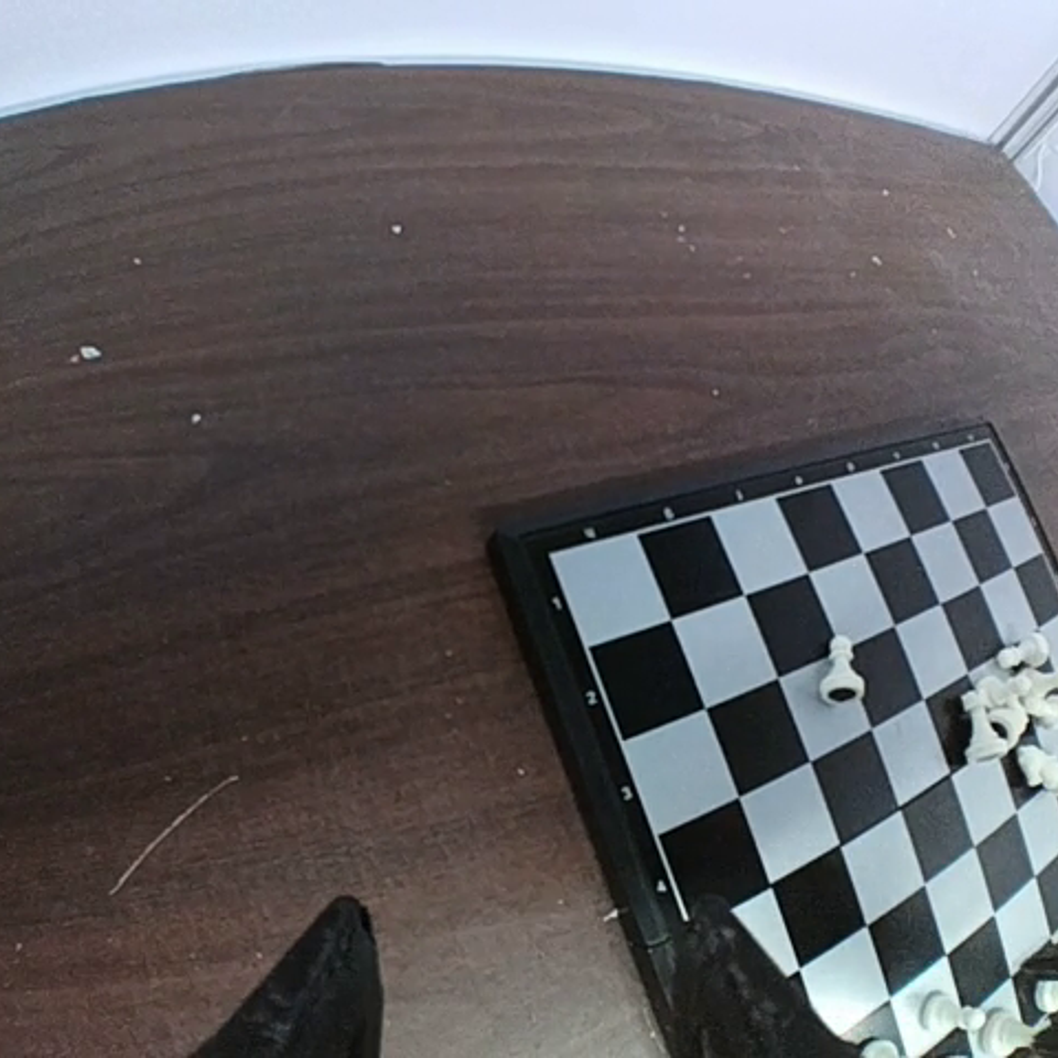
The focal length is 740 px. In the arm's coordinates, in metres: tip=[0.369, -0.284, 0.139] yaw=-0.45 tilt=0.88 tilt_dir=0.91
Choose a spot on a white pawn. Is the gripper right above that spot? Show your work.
White pawn: at (840, 688)
Spot straight below the gripper: (422, 897)
Gap right in the picture ≈ 0.139 m
Gap up in the picture ≈ 0.066 m
Picture right, in the arm's axes = (cos(yaw), sin(yaw)) = (cos(-0.45), sin(-0.45)) = (0.900, -0.435)
Picture up, in the arm's axes = (-sin(yaw), cos(yaw)) = (0.435, 0.900)
Move = gap right × picture right + gap up × picture up = 0.139 × (0.900, -0.435) + 0.066 × (0.435, 0.900) = (0.154, -0.001) m
Target = tip + move = (0.369, -0.284) + (0.154, -0.001) = (0.523, -0.285) m
Distance to move = √(0.154² + (-0.001)²) = 0.154 m
Lined up (within 0.02 m)? 0.154 ≥ 0.02, so no
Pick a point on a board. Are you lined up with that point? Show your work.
Board: at (900, 871)
Spot straight below the gripper: (422, 897)
Gap right in the picture ≈ 0.168 m
Gap up in the picture ≈ -0.001 m
Picture right, in the arm's axes = (cos(yaw), sin(yaw)) = (cos(-0.45), sin(-0.45)) = (0.900, -0.435)
Picture up, in the arm's axes = (-sin(yaw), cos(yaw)) = (0.435, 0.900)
Move = gap right × picture right + gap up × picture up = 0.168 × (0.900, -0.435) + (-0.001) × (0.435, 0.900) = (0.151, -0.074) m
Target = tip + move = (0.369, -0.284) + (0.151, -0.074) = (0.520, -0.358) m
Distance to move = √(0.151² + (-0.074)²) = 0.168 m
Lined up (within 0.02 m)? 0.168 ≥ 0.02, so no
